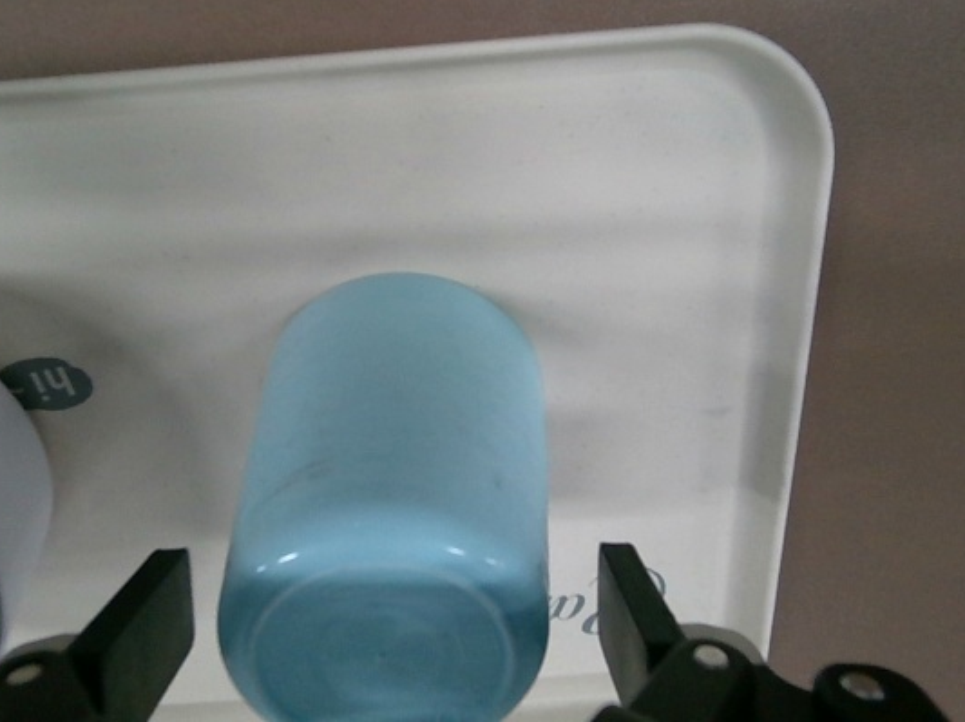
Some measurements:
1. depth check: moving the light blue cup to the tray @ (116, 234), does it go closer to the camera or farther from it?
farther
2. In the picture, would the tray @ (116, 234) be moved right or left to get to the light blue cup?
right
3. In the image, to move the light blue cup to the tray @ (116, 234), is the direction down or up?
up
